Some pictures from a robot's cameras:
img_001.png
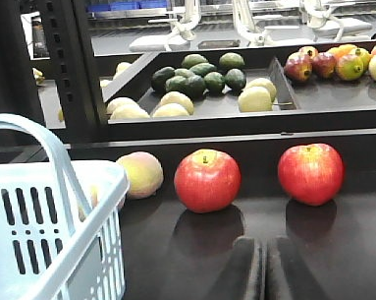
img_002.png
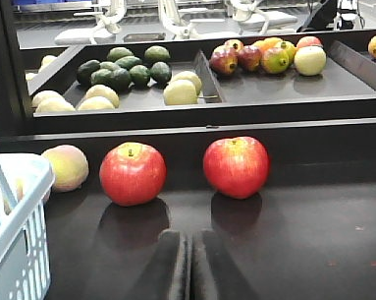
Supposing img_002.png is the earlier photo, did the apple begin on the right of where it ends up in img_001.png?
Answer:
No.
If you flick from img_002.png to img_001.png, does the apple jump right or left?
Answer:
Right.
